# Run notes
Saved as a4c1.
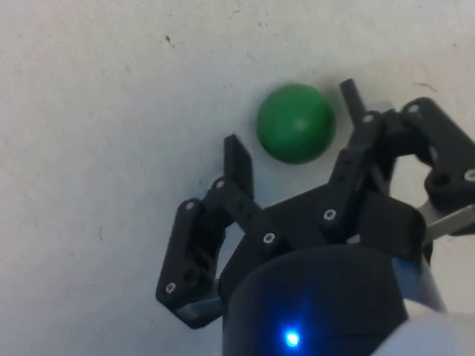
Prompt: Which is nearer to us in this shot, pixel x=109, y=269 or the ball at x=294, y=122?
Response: ball at x=294, y=122

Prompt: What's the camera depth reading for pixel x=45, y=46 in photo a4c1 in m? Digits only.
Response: 0.238

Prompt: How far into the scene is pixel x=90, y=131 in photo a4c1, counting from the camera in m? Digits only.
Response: 0.269

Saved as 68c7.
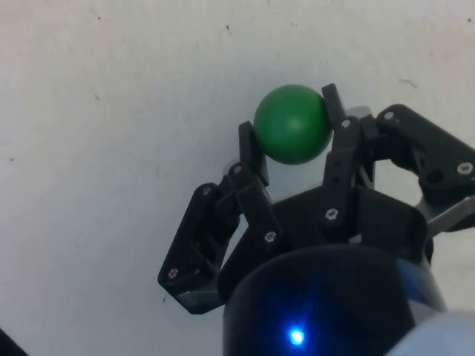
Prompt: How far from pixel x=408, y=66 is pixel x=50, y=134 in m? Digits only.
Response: 0.311

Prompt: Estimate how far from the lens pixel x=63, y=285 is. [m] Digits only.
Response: 0.524

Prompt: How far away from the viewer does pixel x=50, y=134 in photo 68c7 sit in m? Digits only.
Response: 0.411

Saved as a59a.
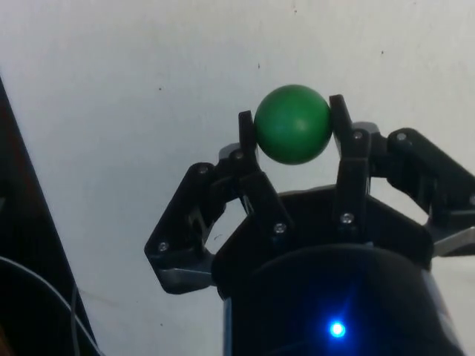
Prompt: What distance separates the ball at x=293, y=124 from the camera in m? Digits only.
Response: 0.196

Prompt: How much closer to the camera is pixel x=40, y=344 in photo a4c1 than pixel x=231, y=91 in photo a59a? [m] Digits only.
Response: 0.115

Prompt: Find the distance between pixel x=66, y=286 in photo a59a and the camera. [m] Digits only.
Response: 0.720

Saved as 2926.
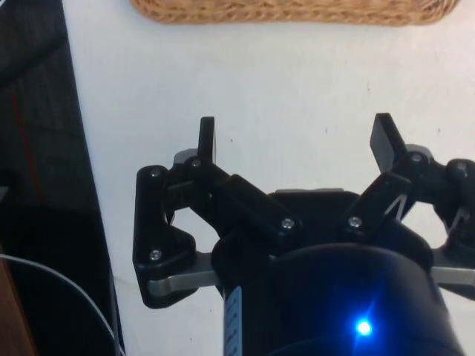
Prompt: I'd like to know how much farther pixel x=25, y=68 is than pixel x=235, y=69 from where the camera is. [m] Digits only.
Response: 0.320

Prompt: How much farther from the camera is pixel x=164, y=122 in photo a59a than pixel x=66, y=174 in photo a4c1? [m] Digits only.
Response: 0.247

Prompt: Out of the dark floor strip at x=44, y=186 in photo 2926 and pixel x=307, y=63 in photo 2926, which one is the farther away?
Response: dark floor strip at x=44, y=186 in photo 2926

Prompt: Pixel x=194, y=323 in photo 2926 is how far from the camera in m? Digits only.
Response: 0.764

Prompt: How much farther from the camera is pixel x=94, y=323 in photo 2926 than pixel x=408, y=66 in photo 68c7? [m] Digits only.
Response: 0.759

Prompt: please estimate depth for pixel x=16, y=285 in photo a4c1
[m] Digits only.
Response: 0.343

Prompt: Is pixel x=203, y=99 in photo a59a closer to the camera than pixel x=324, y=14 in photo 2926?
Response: No.

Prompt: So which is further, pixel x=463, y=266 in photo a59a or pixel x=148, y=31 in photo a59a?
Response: pixel x=463, y=266 in photo a59a

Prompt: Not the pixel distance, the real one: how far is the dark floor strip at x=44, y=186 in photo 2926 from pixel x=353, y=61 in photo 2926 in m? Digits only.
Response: 1.414

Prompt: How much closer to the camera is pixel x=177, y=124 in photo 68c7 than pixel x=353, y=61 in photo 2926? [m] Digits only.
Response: 0.090

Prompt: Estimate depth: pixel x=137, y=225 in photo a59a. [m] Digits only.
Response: 0.626

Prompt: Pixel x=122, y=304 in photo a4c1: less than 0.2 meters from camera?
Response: No.

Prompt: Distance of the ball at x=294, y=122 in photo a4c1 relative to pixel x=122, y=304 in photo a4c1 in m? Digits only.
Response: 0.221

